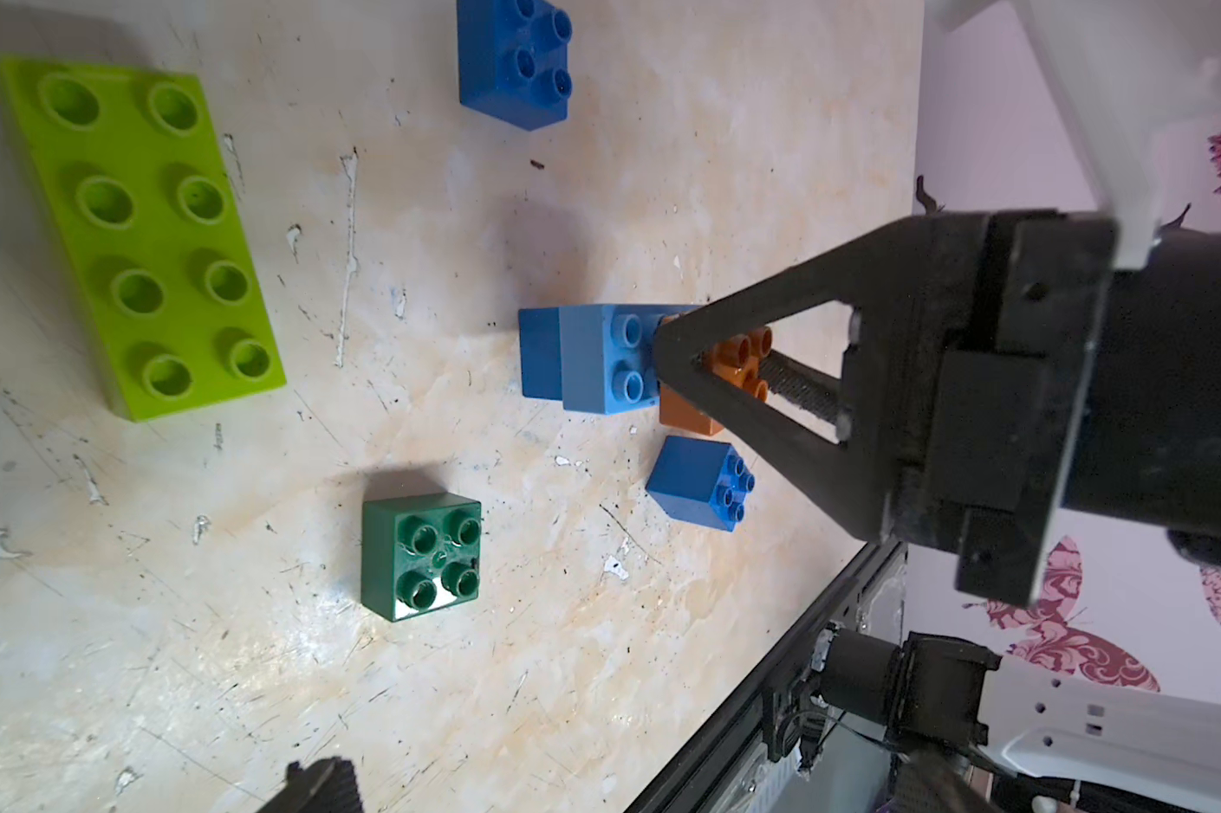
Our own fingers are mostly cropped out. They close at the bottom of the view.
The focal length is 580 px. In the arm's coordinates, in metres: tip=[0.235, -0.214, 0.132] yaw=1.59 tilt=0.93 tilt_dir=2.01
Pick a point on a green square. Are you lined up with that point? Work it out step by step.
Green square: pixel (418, 574)
Where the gripper would land if lowered straight down: (301, 612)
Gap right in the image ~ 0.026 m
Gap up in the image ~ 0.008 m
Image right, in the arm's axes = (cos(yaw), sin(yaw)) = (cos(1.59), sin(1.59)) = (-0.019, 1.000)
Image up, in the arm's axes = (-sin(yaw), cos(yaw)) = (-1.000, -0.019)
Move = gap right * image right + gap up * image up = 0.026 * (-0.019, 1.000) + 0.008 * (-1.000, -0.019) = (-0.008, 0.026) m
Target = tip + move = (0.235, -0.214) + (-0.008, 0.026) = (0.227, -0.188) m
Length of the move = sqrt((-0.008)**2 + 0.026**2) = 0.027 m
Lined up (within 0.02 m)? 0.027 >= 0.02, so no
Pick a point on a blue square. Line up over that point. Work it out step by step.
Blue square: pixel (511, 29)
Where the gripper would land if lowered straight down: (301, 612)
Gap right in the image ~ 0.063 m
Gap up in the image ~ 0.164 m
Image right, in the arm's axes = (cos(yaw), sin(yaw)) = (cos(1.59), sin(1.59)) = (-0.019, 1.000)
Image up, in the arm's axes = (-sin(yaw), cos(yaw)) = (-1.000, -0.019)
Move = gap right * image right + gap up * image up = 0.063 * (-0.019, 1.000) + 0.164 * (-1.000, -0.019) = (-0.165, 0.060) m
Target = tip + move = (0.235, -0.214) + (-0.165, 0.060) = (0.070, -0.154) m
Length of the move = sqrt((-0.165)**2 + 0.060**2) = 0.176 m
Lined up to begin with (within 0.02 m)? 0.176 >= 0.02, so no
